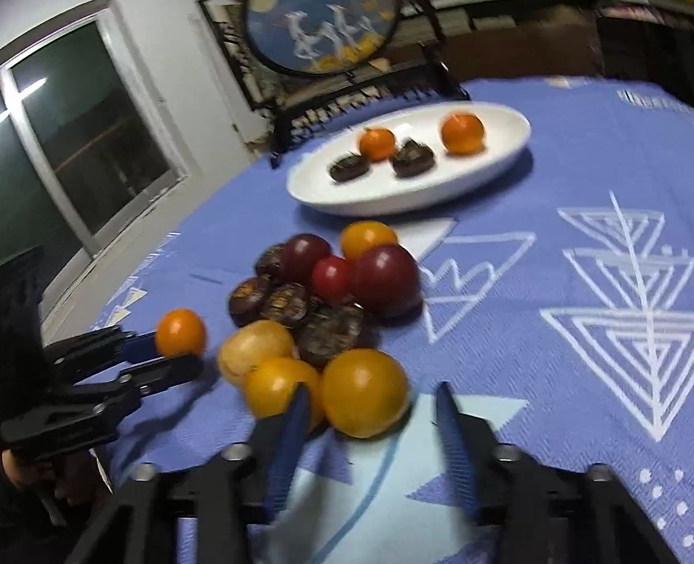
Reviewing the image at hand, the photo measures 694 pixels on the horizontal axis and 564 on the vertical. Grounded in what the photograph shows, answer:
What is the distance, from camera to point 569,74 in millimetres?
803

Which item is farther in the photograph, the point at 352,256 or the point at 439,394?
the point at 352,256

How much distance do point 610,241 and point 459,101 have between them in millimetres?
496

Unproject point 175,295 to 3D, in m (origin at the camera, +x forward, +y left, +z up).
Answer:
(0.330, 0.192, -0.011)

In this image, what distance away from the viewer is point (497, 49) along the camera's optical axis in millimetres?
903

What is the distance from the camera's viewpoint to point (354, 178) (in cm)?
34.5

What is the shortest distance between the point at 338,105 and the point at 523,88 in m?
0.37

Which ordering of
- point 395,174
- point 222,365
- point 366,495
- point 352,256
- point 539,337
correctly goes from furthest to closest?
point 395,174 > point 352,256 > point 222,365 > point 539,337 > point 366,495

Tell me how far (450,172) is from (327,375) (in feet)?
0.76

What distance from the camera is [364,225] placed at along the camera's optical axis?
0.684 feet

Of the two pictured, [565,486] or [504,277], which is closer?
[565,486]

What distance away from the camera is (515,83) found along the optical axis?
540 millimetres

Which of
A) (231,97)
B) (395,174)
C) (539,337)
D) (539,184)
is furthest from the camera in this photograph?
(231,97)

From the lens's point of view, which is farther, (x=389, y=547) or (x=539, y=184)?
(x=539, y=184)

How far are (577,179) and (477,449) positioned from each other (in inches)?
9.73

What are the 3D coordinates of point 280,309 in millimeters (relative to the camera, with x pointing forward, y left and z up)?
(193, 40, -16)

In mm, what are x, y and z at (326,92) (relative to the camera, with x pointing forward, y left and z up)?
(566, 47, 375)

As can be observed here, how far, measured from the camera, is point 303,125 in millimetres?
610

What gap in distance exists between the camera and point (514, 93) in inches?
18.65

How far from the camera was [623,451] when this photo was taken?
75 mm

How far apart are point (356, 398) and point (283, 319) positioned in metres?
0.08

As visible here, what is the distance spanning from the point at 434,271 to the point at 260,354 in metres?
0.12

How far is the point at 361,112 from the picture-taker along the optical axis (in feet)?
1.97
